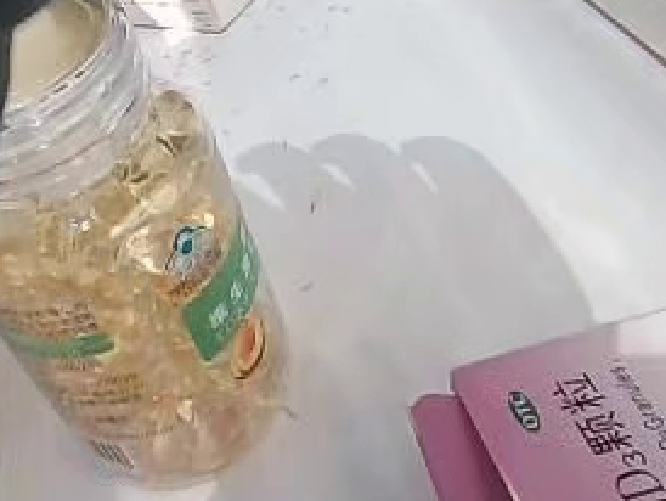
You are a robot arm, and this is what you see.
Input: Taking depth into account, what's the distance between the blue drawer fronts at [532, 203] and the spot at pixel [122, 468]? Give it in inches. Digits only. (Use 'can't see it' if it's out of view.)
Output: can't see it
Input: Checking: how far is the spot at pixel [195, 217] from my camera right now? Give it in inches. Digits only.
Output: 5.2
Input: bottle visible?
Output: yep
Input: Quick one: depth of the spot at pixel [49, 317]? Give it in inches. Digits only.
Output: 5.0
